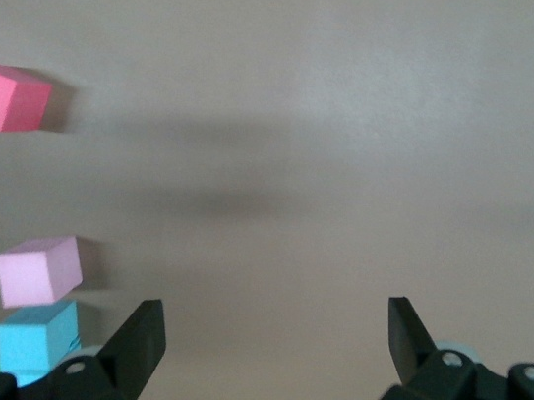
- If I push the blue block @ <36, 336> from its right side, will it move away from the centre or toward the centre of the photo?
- Away from the centre.
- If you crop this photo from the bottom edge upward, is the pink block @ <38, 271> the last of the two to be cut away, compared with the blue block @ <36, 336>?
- Yes.
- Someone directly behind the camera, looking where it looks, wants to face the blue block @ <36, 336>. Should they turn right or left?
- Left.
